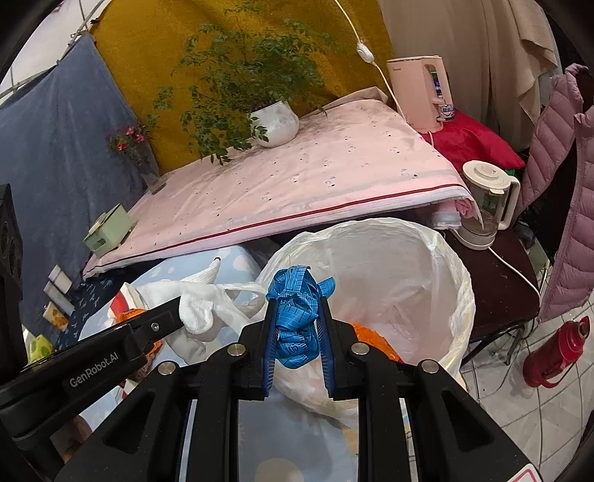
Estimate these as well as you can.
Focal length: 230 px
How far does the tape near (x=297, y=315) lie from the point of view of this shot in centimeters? 11.8
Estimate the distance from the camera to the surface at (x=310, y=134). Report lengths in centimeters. 66.3
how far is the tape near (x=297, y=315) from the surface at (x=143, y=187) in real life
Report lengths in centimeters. 141.7
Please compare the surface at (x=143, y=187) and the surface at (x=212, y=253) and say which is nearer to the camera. surface at (x=212, y=253)
